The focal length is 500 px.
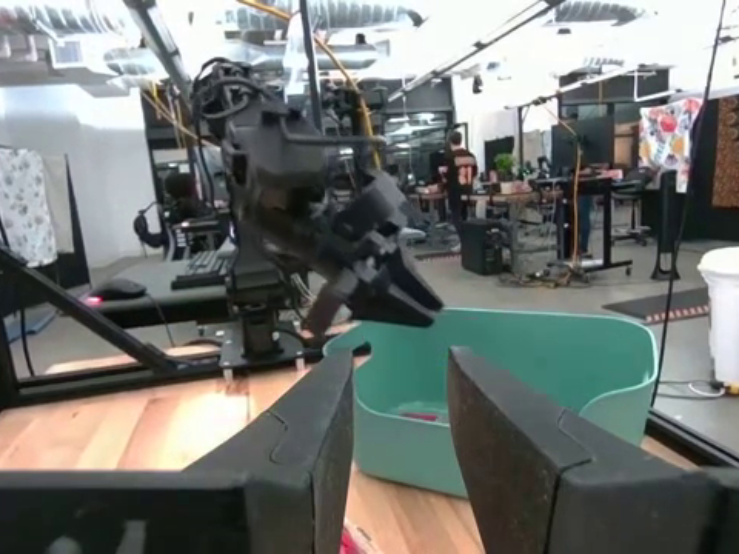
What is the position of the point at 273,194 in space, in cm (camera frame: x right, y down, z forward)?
(-8.4, -7.1, 43.1)

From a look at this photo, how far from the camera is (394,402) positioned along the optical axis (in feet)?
1.885

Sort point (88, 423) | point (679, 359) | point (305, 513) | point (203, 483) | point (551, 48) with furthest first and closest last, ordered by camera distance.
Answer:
1. point (551, 48)
2. point (679, 359)
3. point (88, 423)
4. point (305, 513)
5. point (203, 483)

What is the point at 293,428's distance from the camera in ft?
0.221

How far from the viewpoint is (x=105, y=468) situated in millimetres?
491

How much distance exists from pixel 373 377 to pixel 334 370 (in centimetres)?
46.7

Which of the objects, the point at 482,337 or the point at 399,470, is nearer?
the point at 399,470

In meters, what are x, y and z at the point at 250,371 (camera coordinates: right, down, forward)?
(-0.172, 0.136, 0.710)

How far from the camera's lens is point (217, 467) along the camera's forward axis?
0.057 m

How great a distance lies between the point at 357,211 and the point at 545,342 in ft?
0.877

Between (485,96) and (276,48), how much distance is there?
7.109 ft

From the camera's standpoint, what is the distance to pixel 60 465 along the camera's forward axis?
499 millimetres

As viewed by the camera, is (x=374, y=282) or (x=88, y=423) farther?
(x=88, y=423)

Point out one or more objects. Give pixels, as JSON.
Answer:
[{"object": "basket", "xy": [545, 383]}]

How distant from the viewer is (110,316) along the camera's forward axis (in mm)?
923

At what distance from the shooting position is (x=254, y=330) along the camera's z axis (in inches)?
29.06

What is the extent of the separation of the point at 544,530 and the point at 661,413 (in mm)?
502

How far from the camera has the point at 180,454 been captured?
50.8cm
